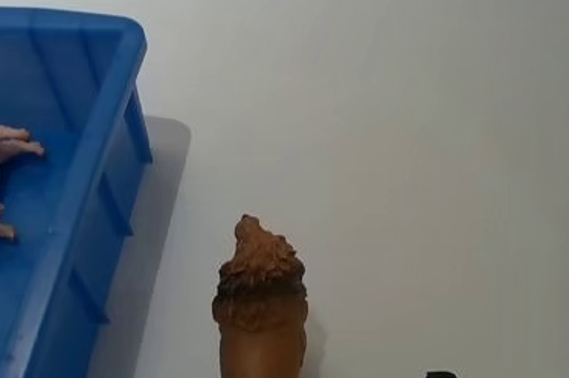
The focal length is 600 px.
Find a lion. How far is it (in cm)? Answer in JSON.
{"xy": [257, 354], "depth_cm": 20.2}
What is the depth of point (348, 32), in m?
0.371
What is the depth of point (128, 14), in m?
0.384
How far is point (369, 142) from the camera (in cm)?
32.3
